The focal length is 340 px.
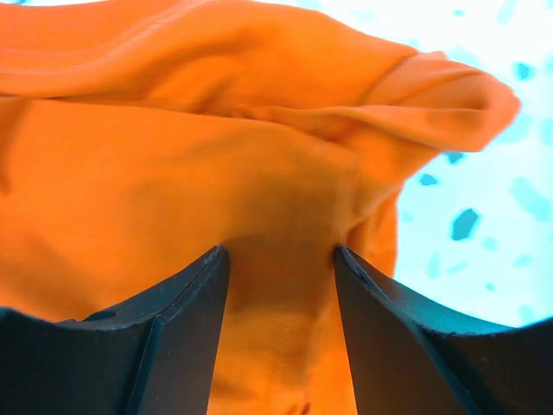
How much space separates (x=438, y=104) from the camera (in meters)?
0.108

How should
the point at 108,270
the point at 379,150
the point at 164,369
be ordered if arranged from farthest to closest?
the point at 108,270, the point at 379,150, the point at 164,369

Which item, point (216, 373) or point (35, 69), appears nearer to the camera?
point (35, 69)

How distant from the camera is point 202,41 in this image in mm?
124

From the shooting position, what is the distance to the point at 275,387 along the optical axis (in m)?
0.163

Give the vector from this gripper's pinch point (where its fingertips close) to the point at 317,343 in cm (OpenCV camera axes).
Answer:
(1.7, 4.3, 0.9)

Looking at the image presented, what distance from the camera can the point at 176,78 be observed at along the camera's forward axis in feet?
0.433

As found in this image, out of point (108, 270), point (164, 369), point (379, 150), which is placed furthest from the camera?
point (108, 270)

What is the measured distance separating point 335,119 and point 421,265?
10.0cm

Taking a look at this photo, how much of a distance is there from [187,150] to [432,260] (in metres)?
0.136

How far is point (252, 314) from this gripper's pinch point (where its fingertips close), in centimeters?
3.1

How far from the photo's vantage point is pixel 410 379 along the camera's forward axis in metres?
0.063

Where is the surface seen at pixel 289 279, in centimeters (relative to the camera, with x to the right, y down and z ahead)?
(0.3, 2.9, 14.7)

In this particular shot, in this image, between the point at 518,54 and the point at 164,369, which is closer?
the point at 164,369

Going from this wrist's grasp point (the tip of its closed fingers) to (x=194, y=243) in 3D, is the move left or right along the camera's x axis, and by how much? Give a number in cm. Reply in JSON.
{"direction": "left", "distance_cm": 3.6}

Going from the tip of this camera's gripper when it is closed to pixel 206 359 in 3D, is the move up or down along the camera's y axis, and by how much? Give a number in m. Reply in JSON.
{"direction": "down", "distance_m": 0.029}

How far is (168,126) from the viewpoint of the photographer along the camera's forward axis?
5.03 inches

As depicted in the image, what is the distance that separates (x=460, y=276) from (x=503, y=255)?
27 millimetres

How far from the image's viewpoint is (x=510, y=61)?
162mm

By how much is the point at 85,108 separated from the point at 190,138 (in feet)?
0.145

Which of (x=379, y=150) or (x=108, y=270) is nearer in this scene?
(x=379, y=150)

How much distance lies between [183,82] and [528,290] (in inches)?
8.36

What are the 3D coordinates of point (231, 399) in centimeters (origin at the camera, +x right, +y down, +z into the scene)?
(-2.5, 9.0, 16.2)

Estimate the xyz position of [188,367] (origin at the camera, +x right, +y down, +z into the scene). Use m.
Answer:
(-0.025, 0.041, 0.089)

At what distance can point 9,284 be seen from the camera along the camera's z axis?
0.144 m

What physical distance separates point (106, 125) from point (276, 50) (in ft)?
0.234

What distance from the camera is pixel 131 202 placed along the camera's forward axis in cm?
13.8
